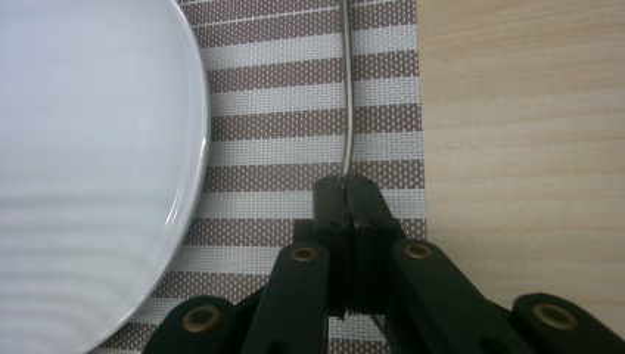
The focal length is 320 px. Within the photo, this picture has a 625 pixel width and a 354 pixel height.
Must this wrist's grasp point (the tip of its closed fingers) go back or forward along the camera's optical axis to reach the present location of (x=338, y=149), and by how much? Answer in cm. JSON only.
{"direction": "forward", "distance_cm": 1.9}

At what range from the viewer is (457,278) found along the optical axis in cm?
6.1

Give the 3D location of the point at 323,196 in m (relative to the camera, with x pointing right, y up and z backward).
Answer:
(0.003, -0.005, -0.090)

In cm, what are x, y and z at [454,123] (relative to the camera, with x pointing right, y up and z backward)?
(5.5, 2.1, -12.4)

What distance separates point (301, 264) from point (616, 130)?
0.410 feet

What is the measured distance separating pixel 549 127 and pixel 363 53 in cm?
7.6

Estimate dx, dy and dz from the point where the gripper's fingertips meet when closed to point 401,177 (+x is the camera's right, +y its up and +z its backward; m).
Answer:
(0.026, 0.007, -0.013)

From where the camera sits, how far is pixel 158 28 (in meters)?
0.142

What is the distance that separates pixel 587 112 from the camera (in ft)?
0.379

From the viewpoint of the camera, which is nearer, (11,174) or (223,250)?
(223,250)

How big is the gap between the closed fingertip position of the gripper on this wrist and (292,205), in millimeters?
26

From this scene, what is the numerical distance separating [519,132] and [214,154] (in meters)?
0.124

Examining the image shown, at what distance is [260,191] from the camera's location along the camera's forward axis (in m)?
0.136

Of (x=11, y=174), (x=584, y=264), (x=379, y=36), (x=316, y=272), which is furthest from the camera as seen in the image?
(x=11, y=174)

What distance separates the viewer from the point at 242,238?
13.5cm

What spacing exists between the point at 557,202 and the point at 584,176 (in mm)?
13

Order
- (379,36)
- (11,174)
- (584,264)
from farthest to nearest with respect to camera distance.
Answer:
(11,174) > (379,36) > (584,264)

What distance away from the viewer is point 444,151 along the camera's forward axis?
0.124 m

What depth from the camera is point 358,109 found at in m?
0.132

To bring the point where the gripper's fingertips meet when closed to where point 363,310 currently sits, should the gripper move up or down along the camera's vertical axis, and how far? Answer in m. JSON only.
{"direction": "down", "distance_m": 0.025}

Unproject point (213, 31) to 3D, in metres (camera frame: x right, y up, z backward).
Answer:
(-0.047, 0.069, -0.151)

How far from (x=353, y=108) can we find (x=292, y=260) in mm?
81

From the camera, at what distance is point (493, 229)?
117 mm

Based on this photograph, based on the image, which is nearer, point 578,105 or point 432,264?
point 432,264

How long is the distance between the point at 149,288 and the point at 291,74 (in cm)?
10.3

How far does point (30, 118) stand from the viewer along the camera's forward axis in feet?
0.525
